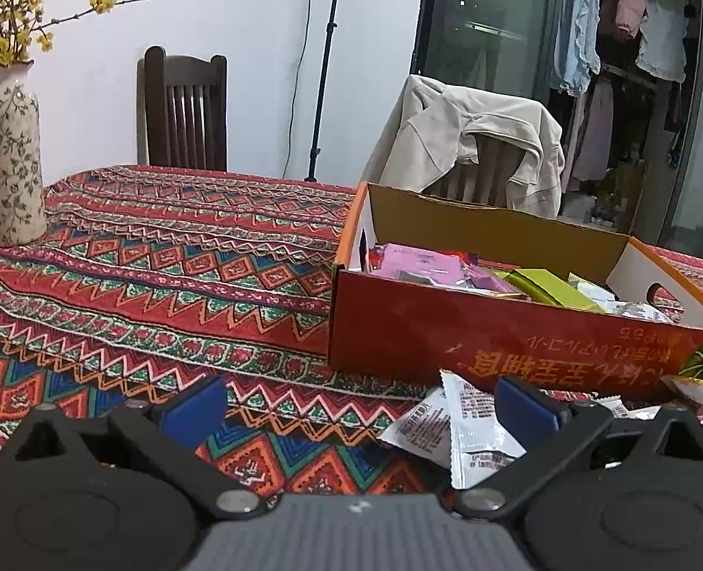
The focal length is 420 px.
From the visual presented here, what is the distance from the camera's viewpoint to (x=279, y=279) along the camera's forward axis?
0.362 meters

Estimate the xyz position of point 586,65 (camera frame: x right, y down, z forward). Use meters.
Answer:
(1.448, -1.354, 2.036)

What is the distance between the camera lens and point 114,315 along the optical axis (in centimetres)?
27.2

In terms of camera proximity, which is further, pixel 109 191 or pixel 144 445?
pixel 109 191

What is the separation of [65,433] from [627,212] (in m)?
4.258

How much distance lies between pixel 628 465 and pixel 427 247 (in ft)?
1.295

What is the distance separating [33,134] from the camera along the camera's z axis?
0.322m

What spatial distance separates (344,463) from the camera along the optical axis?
0.194 m

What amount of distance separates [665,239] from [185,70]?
2.675 m

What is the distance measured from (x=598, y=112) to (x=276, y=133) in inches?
104.63

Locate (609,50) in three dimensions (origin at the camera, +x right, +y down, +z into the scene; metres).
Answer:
(1.898, -1.726, 2.311)

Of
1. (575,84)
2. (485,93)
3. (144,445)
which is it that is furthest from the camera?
(575,84)

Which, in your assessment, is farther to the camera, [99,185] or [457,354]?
[99,185]

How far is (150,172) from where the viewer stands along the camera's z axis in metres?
0.637

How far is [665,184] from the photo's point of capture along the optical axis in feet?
9.076

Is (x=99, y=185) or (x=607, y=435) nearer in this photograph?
(x=607, y=435)

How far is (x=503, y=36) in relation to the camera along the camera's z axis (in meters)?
1.724

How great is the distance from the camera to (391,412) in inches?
9.11

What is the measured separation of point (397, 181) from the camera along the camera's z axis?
114.5 cm

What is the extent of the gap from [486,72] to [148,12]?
5.518 ft

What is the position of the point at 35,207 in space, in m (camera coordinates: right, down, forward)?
(-0.338, -0.080, 0.349)

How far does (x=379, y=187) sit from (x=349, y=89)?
147.5 centimetres

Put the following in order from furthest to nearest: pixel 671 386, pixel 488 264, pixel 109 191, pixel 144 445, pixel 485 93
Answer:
pixel 485 93, pixel 109 191, pixel 488 264, pixel 671 386, pixel 144 445
